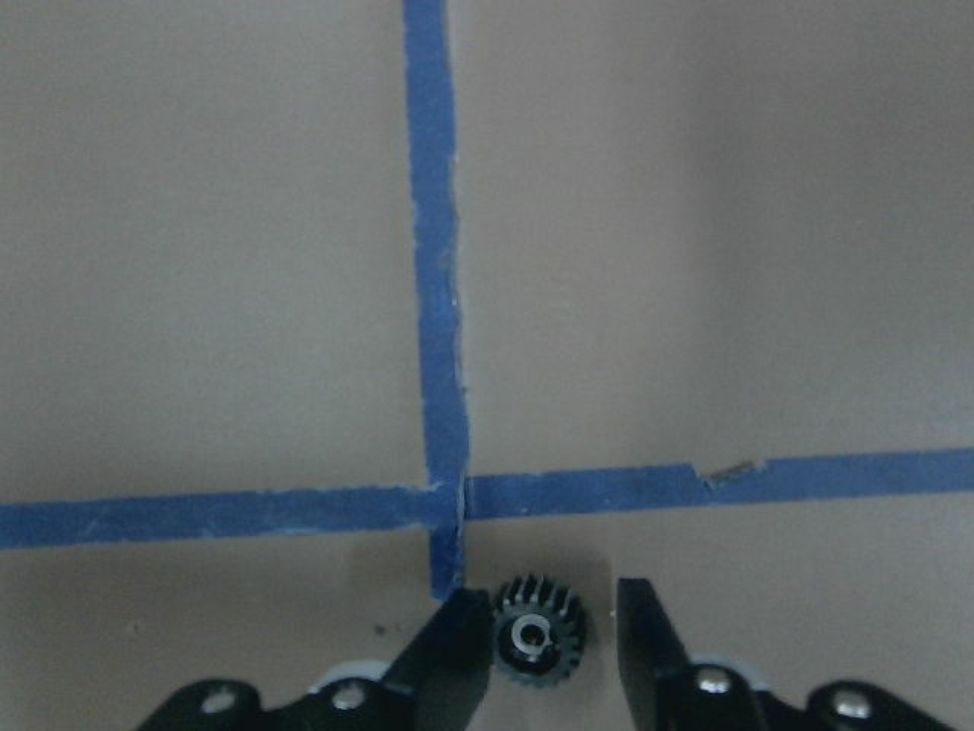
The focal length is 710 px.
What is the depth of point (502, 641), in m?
0.15
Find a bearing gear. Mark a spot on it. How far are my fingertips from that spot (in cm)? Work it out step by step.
Where the fingertips would meet: pixel (545, 621), depth ≈ 16.0 cm
Bearing gear: pixel (539, 620), depth ≈ 15.0 cm
Ahead = object depth − fingertip depth = 15.0 − 16.0 = -1.0 cm
Right of the fingertips ≈ -0.2 cm
Down from the fingertips ≈ -0.4 cm
Distance = √(ahead² + right² + down²) = √((-1.0)² + (-0.2)² + (-0.4)²) = 1.1 cm
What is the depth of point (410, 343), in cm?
15.4
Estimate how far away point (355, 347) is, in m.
0.15
